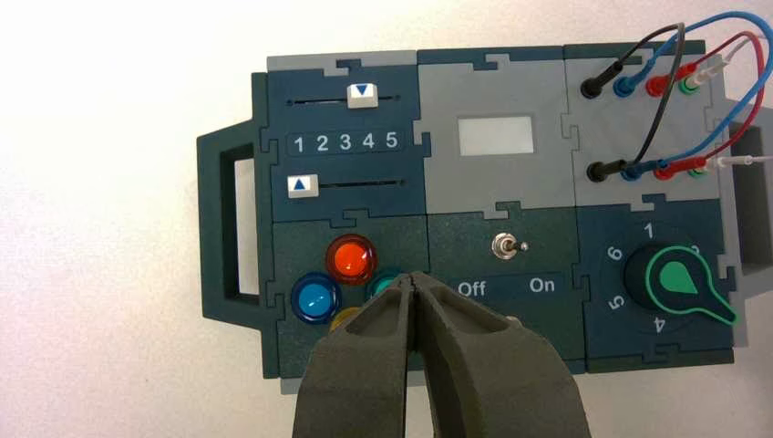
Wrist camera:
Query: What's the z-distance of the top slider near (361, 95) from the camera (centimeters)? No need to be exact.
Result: 25 centimeters
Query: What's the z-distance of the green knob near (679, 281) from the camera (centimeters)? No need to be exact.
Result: 24 centimeters
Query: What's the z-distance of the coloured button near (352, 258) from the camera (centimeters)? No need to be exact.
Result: 24 centimeters
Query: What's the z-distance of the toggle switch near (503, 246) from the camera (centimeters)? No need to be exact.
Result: 26 centimeters
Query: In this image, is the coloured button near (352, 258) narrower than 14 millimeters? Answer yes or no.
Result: no
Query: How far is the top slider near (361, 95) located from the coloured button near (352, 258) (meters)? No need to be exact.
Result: 0.10 meters
